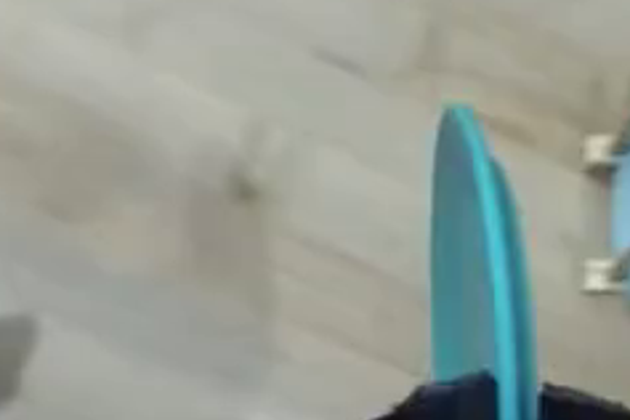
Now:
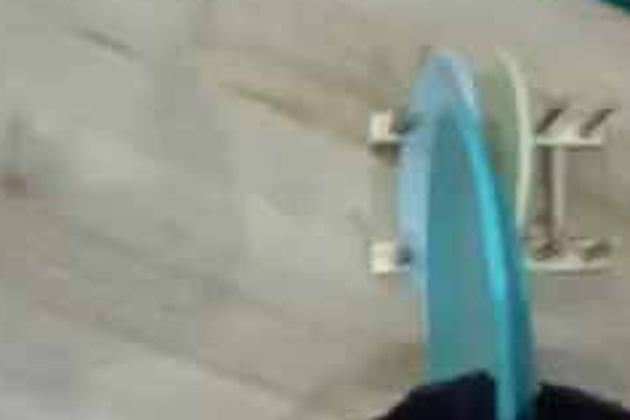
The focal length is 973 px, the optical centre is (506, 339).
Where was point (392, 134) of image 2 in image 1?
[608, 156]
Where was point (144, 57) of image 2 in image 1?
[373, 77]
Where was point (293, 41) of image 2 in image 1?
[513, 67]
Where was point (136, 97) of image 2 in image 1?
[364, 115]
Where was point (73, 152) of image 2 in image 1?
[302, 165]
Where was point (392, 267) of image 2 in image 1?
[605, 284]
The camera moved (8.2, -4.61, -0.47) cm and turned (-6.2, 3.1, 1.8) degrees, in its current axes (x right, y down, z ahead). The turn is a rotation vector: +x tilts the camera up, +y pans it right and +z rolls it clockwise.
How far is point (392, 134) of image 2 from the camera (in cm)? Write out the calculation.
Match in image 1: (608, 156)
Lens distortion: small
Corrected for the turn = (608, 156) rotated by (6.2, -3.1, -1.8) degrees = (549, 43)
Shift in x = 549 − 392 = 157 px
Pixels from centre = 549 − 506 = 43 px
Depth = (focal length × move right − pixels from centre × move ahead) ÷ shift = (973 × 8.2 − 43 × (-0.47)) ÷ 157 = (7978.6 − (-20.21)) ÷ 157 = 7998.81 ÷ 157 = 50.9 cm
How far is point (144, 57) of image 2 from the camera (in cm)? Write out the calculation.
Match in image 1: (373, 77)
Lens distortion: small
Corrected for the turn = (373, 77) rotated by (6.2, -3.1, -1.8) degrees = (303, -37)
Shift in x = 303 − 144 = 159 px
Pixels from centre = 303 − 506 = -203 px
Depth = (focal length × move right − pixels from centre × move ahead) ÷ shift = (973 × 8.2 − (-203) × (-0.47)) ÷ 159 = (7978.6 − 95.41) ÷ 159 = 7883.19 ÷ 159 = 49.6 cm
